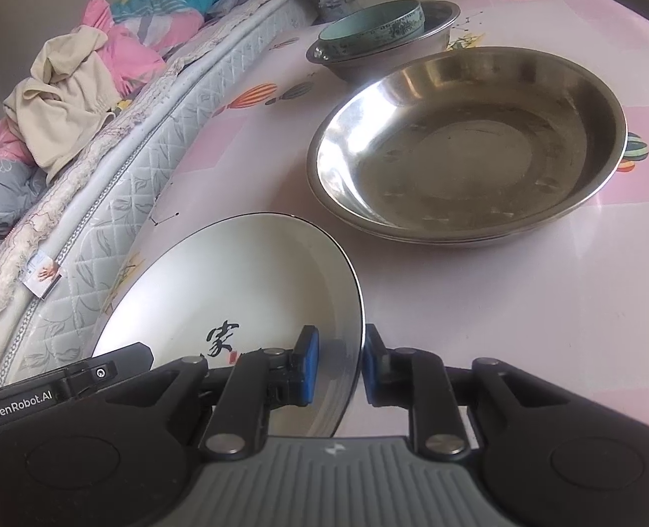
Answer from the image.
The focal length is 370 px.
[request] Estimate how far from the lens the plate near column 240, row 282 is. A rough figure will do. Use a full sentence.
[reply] The plate near column 240, row 282 has a depth from the camera of 20 centimetres.
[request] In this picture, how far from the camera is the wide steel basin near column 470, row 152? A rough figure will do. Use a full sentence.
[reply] From the viewpoint of this photo, the wide steel basin near column 470, row 152 is 22 centimetres away.
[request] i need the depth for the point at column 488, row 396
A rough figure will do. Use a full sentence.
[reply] Measured from the camera, the point at column 488, row 396 is 7 centimetres away.
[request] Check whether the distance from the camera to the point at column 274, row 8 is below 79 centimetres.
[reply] No
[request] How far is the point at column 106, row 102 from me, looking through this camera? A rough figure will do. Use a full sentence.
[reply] In camera coordinates, the point at column 106, row 102 has a depth of 78 centimetres.
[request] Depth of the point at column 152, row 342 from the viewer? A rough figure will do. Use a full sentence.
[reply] In camera coordinates, the point at column 152, row 342 has a depth of 20 centimetres.
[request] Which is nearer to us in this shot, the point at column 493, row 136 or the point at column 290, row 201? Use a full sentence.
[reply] The nearer to the camera, of the point at column 493, row 136 and the point at column 290, row 201, is the point at column 493, row 136.
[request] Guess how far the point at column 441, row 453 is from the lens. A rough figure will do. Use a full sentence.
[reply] In this image, the depth of the point at column 441, row 453 is roughly 5 centimetres.
